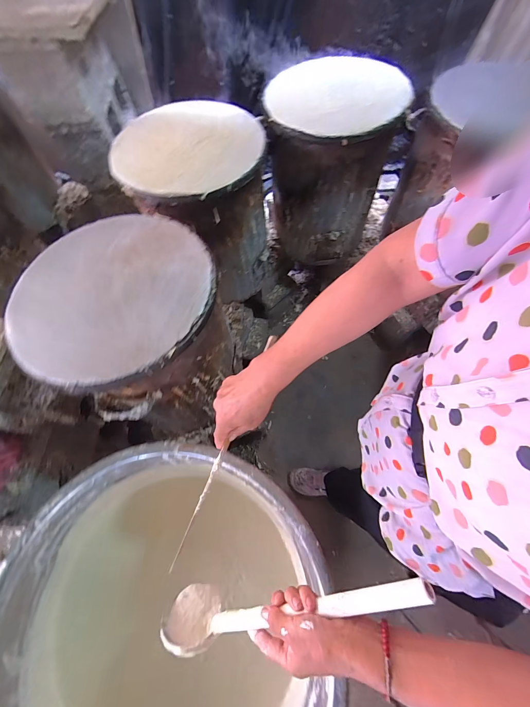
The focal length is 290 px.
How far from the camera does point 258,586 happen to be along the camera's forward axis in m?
0.593

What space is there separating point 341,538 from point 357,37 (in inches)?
86.01

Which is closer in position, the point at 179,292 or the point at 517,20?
the point at 179,292

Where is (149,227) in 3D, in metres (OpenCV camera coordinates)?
(-0.236, -0.258, 0.596)

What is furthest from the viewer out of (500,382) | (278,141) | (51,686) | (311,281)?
(311,281)

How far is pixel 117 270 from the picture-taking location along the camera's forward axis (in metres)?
0.547

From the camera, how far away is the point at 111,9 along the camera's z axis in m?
0.807

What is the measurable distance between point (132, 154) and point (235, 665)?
1154 mm

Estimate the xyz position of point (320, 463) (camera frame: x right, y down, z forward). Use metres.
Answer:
(0.234, 0.460, 1.221)

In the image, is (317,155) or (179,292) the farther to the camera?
(317,155)

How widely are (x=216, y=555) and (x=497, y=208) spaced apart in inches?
29.19

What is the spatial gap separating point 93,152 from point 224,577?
1287mm

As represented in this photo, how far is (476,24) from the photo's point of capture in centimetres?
131.7

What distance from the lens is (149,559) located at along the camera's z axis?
62.4 centimetres

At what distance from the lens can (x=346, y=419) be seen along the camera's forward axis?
51.03 inches

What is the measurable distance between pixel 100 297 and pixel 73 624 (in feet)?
2.081

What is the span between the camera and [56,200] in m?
1.232

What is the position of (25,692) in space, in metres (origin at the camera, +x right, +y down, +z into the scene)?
(-0.405, 0.574, 0.493)

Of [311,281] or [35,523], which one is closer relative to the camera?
[35,523]

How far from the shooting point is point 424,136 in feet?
2.635

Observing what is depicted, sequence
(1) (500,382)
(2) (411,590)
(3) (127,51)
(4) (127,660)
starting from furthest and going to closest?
(3) (127,51) > (4) (127,660) > (2) (411,590) > (1) (500,382)

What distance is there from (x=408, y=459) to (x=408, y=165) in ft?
3.169

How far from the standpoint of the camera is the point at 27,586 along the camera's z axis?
0.537 meters
